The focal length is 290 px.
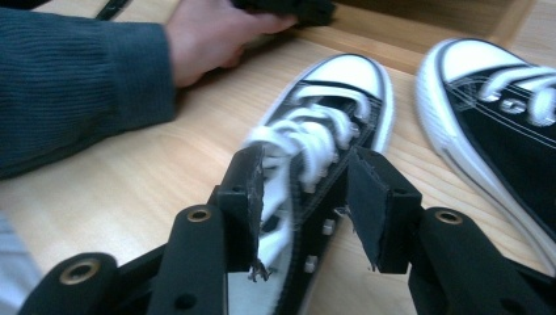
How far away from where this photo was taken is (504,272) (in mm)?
52

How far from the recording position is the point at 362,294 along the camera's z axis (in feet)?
0.533

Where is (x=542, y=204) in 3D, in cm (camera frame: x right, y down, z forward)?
(13.6, 2.4, 14.5)

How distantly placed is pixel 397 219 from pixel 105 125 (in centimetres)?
24.7

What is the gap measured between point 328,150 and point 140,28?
184 mm

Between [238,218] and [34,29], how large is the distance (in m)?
0.218

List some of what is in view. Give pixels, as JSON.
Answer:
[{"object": "laces", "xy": [308, 141]}]

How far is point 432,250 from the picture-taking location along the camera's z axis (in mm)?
62

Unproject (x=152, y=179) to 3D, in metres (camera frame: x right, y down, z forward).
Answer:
(-0.101, 0.018, 0.229)

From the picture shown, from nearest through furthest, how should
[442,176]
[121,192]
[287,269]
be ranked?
[287,269], [442,176], [121,192]

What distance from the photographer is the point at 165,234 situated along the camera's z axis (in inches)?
7.85

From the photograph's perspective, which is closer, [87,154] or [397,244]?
[397,244]

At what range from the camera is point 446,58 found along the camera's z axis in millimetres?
207

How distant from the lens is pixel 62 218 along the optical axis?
21.7cm

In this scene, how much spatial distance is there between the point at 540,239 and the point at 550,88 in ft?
0.278

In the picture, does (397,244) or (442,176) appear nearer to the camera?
(397,244)

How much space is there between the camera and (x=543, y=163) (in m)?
0.147

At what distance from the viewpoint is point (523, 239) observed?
170mm
